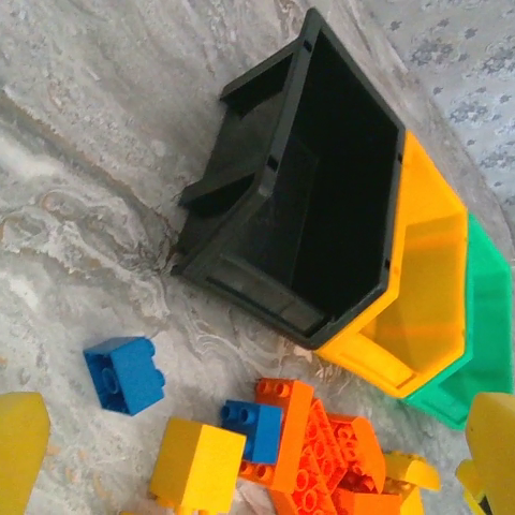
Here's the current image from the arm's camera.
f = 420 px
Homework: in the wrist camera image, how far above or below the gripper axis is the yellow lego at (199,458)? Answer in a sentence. From the hand camera's perspective, the yellow lego at (199,458) is offset from the gripper centerline by 109 mm down.
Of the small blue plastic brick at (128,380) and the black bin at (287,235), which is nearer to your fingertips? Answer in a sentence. Of the small blue plastic brick at (128,380) and the black bin at (287,235), the one with less distance to the fingertips is the small blue plastic brick.
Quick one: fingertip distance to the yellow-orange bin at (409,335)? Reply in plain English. Distance from the fingertips to the yellow-orange bin at (409,335): 301 mm.
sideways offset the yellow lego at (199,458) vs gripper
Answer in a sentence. The lateral shift required before the jaws line up with the yellow lego at (199,458) is 28 mm left.
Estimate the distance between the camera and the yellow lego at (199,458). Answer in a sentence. The yellow lego at (199,458) sits 209 mm from the camera.
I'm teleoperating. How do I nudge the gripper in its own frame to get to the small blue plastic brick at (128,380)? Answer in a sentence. In the end effector's own frame, reaching the small blue plastic brick at (128,380) takes a move of 58 mm left, 60 mm down and 78 mm forward.
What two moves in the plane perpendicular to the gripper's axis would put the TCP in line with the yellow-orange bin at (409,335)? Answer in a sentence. The alignment correction needed for the yellow-orange bin at (409,335) in the gripper's own frame is 132 mm right and 143 mm down.
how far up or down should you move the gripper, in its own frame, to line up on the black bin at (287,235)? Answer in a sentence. The TCP, moving up or down in gripper coordinates to center on the black bin at (287,235), needs to go 52 mm down.
